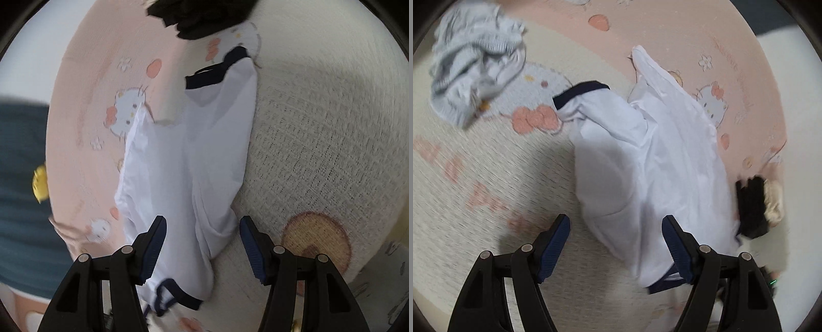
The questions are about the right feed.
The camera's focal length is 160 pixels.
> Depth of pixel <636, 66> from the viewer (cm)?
About 26.3 cm from the camera.
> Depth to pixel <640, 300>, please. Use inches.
Roughly 4.4 in.
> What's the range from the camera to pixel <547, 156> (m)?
Roughly 0.109 m.
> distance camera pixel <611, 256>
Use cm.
Roughly 11.6 cm from the viewpoint.
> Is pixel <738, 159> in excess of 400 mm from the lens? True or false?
true
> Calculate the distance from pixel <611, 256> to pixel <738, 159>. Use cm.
About 75.6 cm apart.
